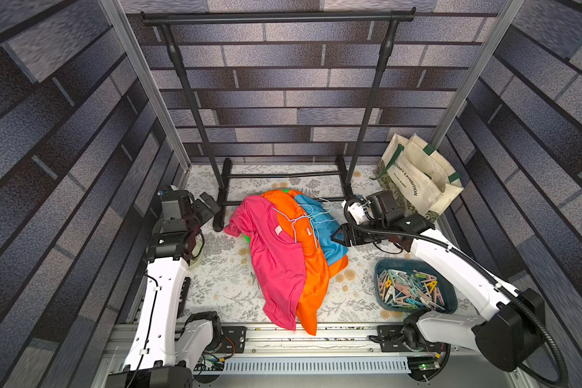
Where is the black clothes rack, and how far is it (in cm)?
(343, 175), 115.1 cm
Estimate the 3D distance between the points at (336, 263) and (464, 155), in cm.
67.5
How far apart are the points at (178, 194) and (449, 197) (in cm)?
89.1
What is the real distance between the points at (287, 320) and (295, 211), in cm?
36.1
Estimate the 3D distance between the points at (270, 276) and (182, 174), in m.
0.770
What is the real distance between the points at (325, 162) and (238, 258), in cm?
64.2
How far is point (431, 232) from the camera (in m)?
0.540
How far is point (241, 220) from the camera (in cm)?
90.9
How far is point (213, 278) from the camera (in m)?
0.880
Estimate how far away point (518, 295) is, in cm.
41.9
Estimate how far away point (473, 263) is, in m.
0.475
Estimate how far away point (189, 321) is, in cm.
64.7
